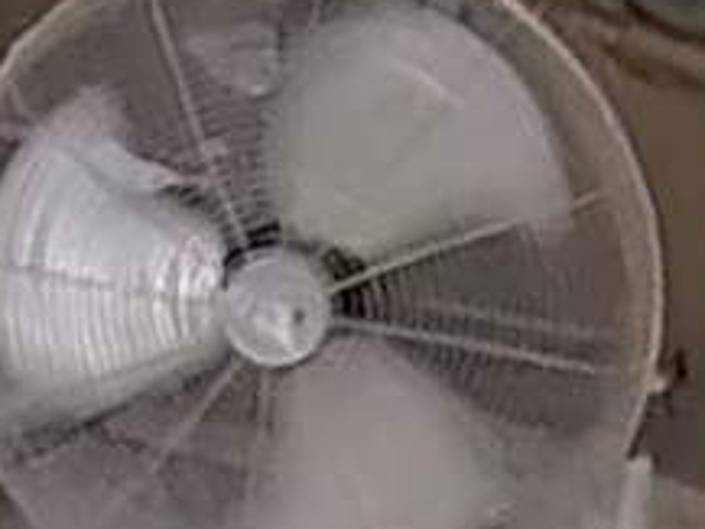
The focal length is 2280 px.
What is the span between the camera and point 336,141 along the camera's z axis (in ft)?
5.624

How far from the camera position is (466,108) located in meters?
1.673

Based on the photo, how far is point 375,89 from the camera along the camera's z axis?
171.7cm

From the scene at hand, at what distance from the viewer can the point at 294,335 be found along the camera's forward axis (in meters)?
1.716

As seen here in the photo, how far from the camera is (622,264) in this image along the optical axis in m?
1.741

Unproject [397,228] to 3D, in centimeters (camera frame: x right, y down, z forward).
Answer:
(3.4, -2.6, 168.6)

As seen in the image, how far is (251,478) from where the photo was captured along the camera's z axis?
187.2 cm

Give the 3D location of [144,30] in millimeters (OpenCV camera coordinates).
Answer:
(-159, -179, 1746)

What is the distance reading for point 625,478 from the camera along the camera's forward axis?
1.808 m

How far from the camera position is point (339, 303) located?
175.7cm

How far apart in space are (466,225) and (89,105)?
32.7 cm

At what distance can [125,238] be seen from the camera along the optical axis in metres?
1.728

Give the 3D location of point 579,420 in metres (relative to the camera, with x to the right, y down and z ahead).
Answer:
(0.180, 0.124, 1.805)
